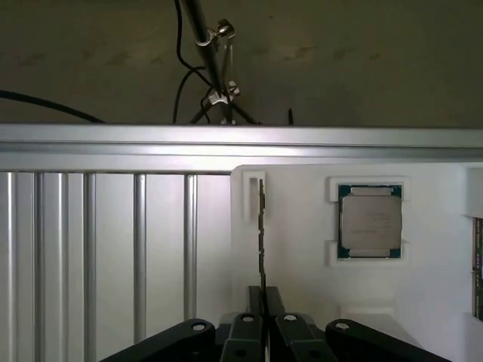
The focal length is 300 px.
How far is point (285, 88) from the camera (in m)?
1.073
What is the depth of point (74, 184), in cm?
22.9
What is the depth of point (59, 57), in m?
1.081
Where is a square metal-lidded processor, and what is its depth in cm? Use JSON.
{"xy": [371, 214], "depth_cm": 20.7}
